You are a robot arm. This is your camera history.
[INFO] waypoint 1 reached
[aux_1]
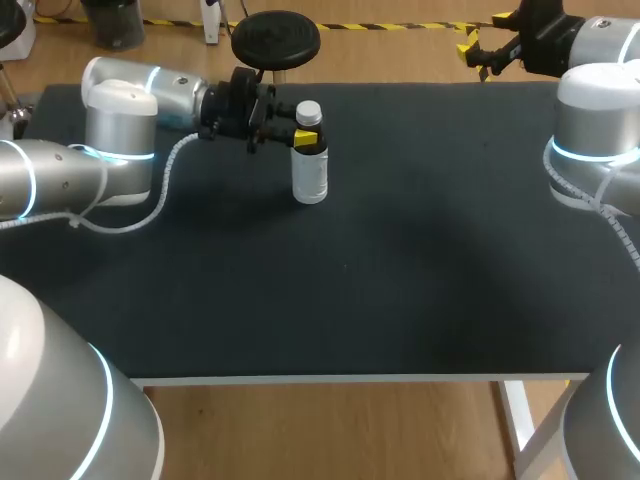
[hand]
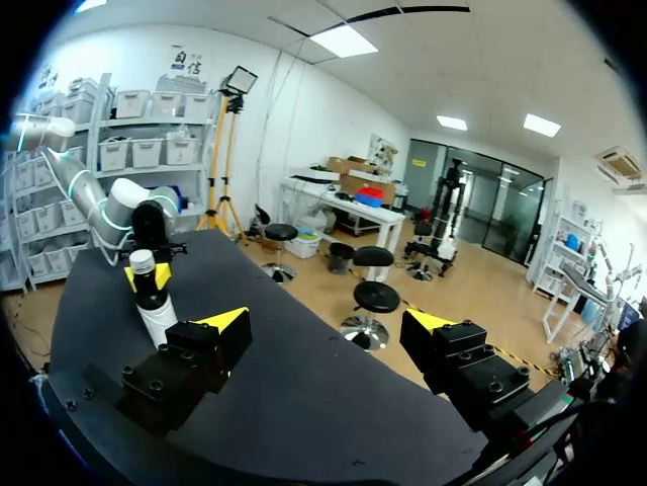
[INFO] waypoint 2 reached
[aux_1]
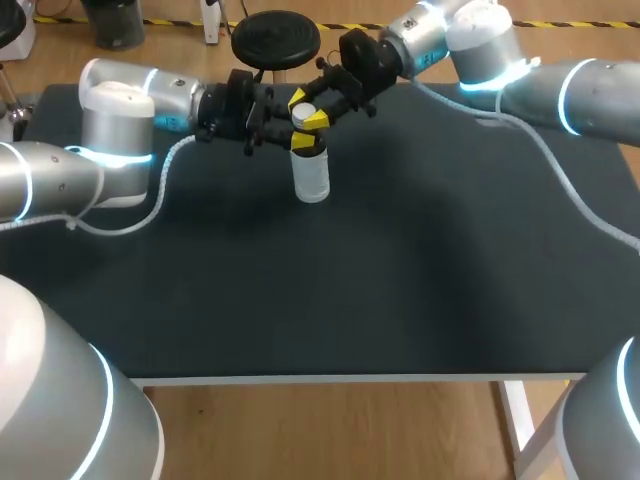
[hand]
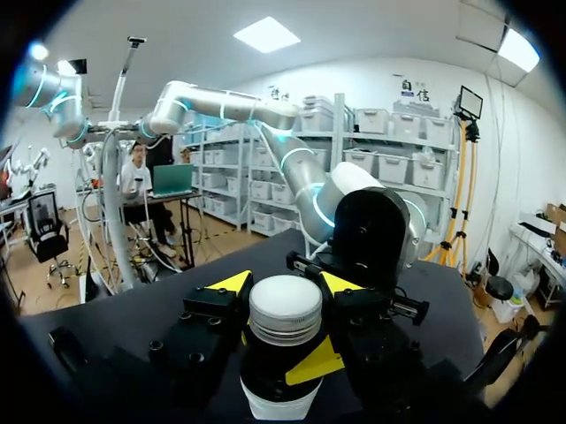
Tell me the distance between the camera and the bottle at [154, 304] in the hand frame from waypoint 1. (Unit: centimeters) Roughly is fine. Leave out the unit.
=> 23
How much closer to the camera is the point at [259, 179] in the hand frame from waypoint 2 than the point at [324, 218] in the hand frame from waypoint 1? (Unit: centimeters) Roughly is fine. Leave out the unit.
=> 74
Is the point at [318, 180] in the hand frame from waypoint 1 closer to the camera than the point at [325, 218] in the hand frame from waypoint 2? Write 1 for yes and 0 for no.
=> 0
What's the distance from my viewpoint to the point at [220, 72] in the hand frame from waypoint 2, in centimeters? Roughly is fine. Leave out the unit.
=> 258
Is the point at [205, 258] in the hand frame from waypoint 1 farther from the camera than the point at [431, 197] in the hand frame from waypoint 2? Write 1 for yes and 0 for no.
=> 0
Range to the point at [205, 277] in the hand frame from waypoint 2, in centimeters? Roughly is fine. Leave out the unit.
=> 39
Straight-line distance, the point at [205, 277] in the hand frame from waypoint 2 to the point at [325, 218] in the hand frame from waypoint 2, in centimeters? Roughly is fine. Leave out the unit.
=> 30
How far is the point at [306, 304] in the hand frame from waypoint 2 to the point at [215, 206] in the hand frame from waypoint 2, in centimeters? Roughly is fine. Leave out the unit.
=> 305
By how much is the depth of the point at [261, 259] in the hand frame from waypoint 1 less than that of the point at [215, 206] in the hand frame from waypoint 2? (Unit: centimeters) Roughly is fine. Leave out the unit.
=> 50
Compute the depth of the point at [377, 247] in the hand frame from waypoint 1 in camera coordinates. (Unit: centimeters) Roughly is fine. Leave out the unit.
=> 153
